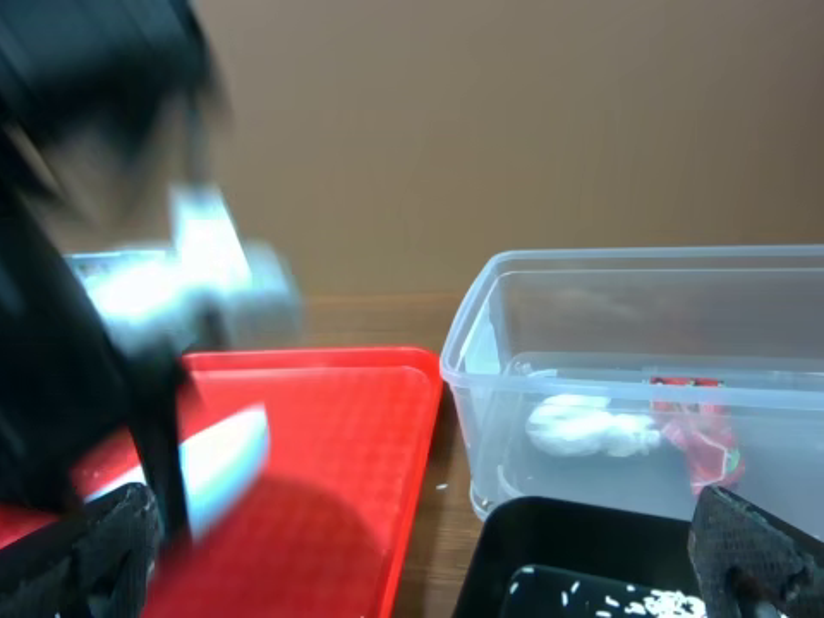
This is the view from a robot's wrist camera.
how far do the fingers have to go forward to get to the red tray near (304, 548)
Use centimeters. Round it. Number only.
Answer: 16
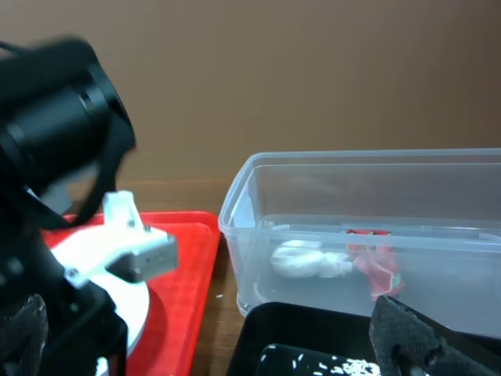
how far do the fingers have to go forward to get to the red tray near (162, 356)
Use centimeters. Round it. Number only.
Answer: 14
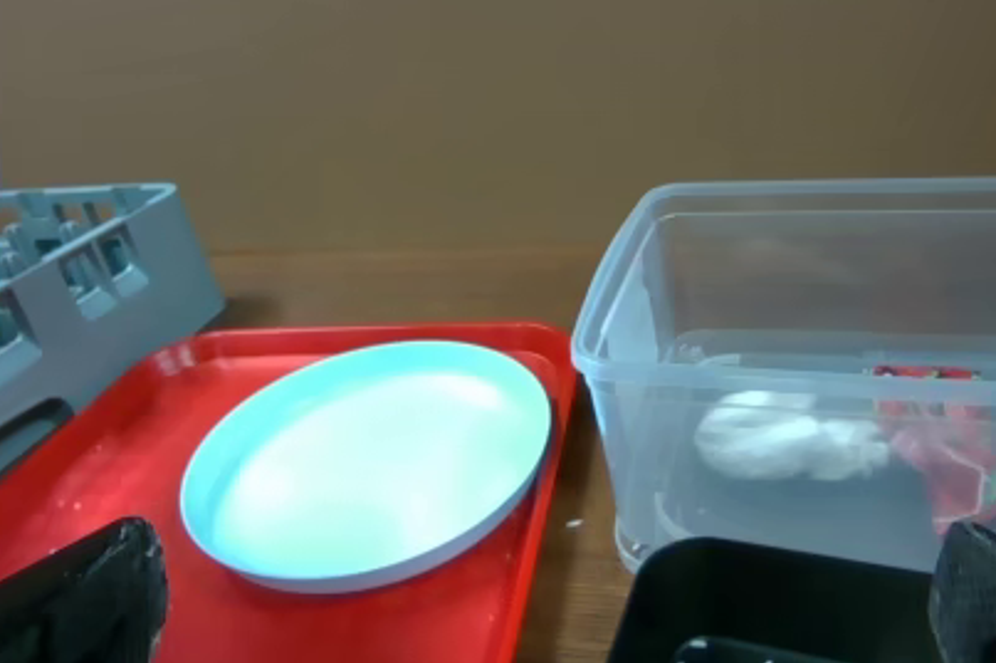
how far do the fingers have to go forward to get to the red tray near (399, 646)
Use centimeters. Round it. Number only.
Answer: 15
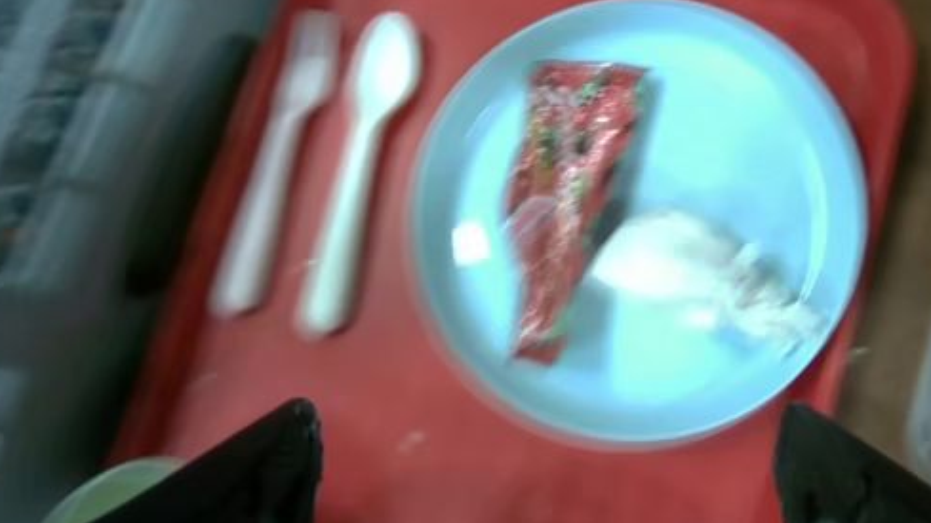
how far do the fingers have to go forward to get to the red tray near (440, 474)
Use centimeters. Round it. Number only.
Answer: 12
